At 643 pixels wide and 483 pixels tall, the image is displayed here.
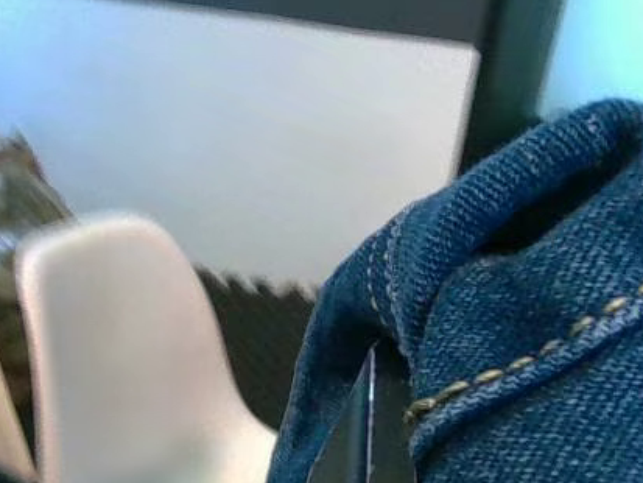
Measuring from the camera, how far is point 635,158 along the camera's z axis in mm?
76

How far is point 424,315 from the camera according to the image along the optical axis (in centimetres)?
8.4

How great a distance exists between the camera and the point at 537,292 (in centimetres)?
7.2

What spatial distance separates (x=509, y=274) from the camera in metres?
0.075

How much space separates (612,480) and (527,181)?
1.49 inches

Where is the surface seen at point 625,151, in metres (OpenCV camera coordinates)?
(0.039, -0.011, 0.078)

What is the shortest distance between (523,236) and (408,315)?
19 mm

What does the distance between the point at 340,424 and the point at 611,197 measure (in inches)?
1.83

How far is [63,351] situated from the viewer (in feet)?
2.215

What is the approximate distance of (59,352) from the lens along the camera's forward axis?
67.1 centimetres

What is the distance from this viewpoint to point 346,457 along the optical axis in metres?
0.080

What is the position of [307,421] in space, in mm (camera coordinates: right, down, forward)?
(-3, 36, 128)

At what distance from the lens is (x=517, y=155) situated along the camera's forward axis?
0.272 feet

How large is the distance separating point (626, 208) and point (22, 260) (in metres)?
0.702

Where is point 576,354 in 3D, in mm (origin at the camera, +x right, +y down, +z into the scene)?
(28, 12, 67)

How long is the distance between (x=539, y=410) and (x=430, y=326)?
0.74 inches

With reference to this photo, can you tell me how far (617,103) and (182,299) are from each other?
2.673 ft

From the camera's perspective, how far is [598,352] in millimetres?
67
